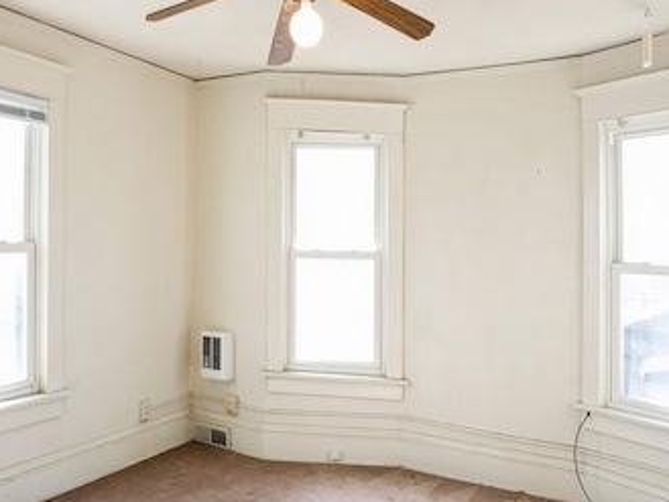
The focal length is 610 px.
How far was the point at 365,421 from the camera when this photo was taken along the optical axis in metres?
3.86

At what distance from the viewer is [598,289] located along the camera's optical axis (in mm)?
3277

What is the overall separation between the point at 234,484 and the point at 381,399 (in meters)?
1.01

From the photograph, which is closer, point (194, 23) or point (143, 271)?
point (194, 23)

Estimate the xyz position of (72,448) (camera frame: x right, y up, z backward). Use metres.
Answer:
(-1.46, -1.09, -3.35)

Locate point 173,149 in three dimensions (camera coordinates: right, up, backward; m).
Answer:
(-1.07, 0.67, -3.99)

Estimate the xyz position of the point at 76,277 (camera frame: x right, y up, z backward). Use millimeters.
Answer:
(-1446, -146, -3369)

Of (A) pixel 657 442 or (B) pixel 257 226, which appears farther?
(B) pixel 257 226

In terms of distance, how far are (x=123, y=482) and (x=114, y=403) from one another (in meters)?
0.45

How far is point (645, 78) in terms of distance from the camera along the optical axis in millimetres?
3041

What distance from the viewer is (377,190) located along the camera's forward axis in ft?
12.8

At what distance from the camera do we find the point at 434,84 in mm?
3740

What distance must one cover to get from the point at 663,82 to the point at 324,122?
1.86 meters

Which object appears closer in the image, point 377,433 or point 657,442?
point 657,442

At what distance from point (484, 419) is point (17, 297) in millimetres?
2677

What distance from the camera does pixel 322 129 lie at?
12.5ft

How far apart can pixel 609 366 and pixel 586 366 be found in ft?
0.36

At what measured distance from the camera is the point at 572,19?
9.39 feet

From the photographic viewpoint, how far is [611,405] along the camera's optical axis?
10.7ft

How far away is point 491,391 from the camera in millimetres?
3608

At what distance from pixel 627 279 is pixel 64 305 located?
9.86 ft
